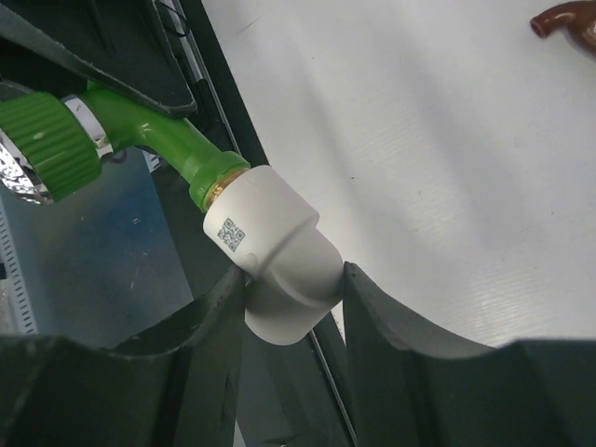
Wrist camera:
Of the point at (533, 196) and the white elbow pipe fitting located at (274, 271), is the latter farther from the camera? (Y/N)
N
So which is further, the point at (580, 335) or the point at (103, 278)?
the point at (103, 278)
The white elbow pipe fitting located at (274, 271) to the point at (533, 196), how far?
around 11 in
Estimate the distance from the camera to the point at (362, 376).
around 4 in
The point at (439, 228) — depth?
around 14 in
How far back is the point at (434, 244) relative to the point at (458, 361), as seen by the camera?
around 12 in
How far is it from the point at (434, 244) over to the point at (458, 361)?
around 13 in
